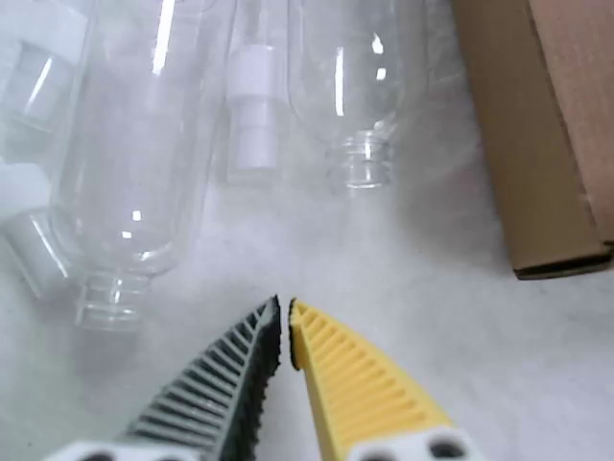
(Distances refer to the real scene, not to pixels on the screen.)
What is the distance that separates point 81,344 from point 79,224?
0.138 feet

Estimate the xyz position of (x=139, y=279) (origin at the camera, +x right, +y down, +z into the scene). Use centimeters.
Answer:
(-6.0, 1.7, 15.4)

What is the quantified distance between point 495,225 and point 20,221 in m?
0.174

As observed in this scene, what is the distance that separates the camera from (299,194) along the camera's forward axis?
155 mm

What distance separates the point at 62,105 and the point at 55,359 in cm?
9.7

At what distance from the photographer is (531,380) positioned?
0.138 m

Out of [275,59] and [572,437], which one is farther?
[275,59]

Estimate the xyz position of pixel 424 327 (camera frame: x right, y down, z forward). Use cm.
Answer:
(3.8, 3.1, 14.2)

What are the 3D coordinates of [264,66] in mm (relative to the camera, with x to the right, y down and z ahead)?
(-17, -63, 166)

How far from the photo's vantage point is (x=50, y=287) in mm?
156

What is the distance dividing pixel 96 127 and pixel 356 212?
0.342 feet

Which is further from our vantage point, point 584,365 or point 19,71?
point 19,71

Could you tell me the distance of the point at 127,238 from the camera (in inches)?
6.22

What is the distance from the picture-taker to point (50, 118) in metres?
0.171

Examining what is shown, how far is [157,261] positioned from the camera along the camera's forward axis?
155 millimetres

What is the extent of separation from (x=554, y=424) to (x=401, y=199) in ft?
0.280

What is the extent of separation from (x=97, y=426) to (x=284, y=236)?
89 millimetres

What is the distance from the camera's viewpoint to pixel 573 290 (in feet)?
0.468

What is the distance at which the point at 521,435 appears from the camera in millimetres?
135

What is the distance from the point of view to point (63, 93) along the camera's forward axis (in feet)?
0.568
